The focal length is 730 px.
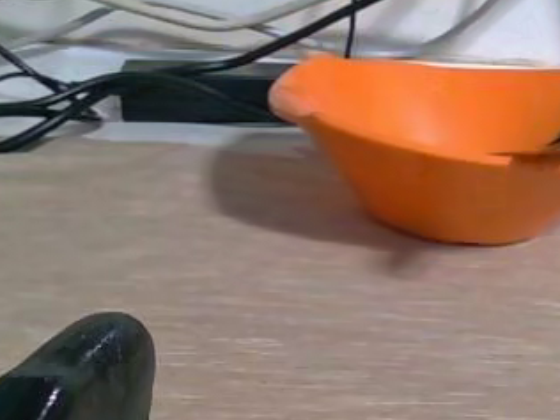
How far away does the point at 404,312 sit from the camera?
0.260m

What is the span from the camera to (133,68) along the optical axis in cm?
51.8

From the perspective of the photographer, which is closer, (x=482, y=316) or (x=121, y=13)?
(x=482, y=316)

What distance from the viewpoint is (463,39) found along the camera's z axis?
0.563 meters

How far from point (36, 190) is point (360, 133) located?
0.177m

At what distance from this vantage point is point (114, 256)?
29.6cm

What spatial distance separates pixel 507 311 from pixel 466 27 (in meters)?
0.347

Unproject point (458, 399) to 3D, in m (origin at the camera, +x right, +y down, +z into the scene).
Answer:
(0.053, 0.057, 0.209)

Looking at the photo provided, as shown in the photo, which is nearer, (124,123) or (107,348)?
(107,348)

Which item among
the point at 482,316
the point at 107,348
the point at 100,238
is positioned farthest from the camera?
the point at 100,238

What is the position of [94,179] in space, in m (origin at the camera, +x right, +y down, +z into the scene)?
(-0.095, -0.015, 0.381)

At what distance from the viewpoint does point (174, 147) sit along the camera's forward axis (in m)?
0.439

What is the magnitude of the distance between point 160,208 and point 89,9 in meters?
0.239

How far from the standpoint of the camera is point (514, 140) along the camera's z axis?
0.404 meters

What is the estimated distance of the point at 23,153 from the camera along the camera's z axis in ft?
1.351

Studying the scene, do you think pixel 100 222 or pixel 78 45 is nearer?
pixel 100 222

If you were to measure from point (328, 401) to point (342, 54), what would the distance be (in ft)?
1.195

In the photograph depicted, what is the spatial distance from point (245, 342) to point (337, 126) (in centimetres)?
8.9

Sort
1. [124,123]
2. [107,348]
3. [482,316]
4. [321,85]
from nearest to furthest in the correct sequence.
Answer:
1. [107,348]
2. [482,316]
3. [321,85]
4. [124,123]

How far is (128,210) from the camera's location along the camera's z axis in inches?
13.61

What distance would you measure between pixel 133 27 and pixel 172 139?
0.371ft

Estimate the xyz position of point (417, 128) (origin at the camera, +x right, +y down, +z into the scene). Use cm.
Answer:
(7.8, -4.5, 41.2)

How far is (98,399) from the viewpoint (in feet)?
0.265
